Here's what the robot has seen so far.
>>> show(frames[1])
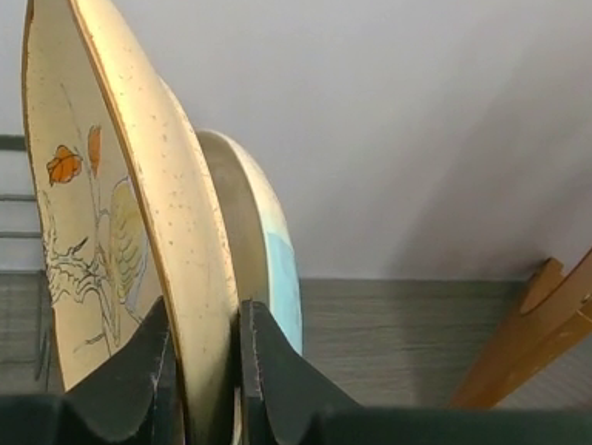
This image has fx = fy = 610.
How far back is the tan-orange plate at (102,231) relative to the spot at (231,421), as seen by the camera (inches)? 2.7
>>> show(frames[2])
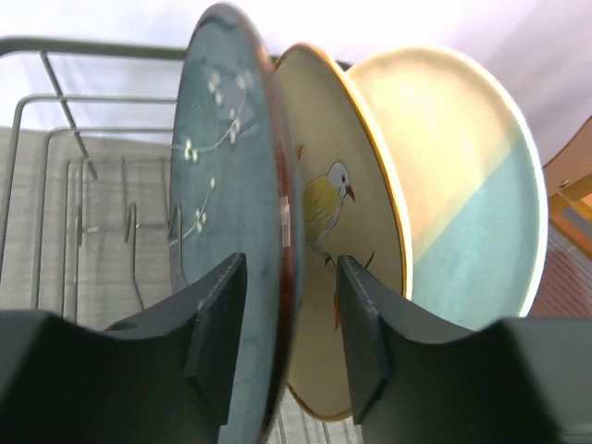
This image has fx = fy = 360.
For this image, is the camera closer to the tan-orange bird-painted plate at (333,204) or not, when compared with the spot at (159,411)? No.
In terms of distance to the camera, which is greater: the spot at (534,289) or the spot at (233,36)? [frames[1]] spot at (534,289)
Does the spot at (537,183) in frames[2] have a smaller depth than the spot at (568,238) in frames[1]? Yes.
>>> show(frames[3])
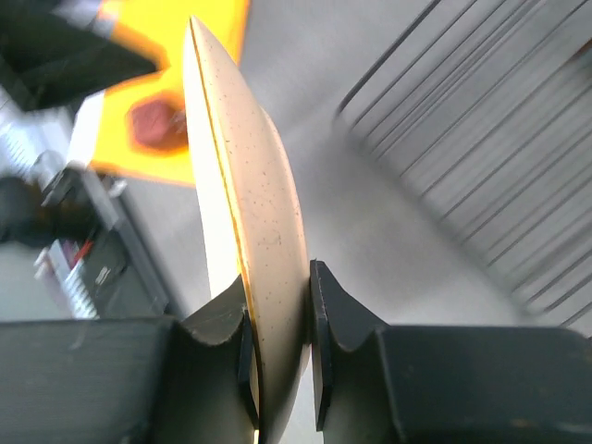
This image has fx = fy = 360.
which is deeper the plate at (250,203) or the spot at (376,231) spot at (376,231)
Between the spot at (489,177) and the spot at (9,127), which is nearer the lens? spot at (489,177)
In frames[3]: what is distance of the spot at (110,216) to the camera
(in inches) 20.7
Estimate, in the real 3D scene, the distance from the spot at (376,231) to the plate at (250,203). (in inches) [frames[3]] 12.5
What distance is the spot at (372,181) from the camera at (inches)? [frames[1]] 15.4
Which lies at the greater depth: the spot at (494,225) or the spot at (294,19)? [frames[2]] spot at (294,19)
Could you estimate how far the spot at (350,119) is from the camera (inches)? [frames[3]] 16.3
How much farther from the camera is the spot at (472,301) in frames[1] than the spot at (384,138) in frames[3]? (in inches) 3.6
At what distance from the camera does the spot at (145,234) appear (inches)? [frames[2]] 11.4
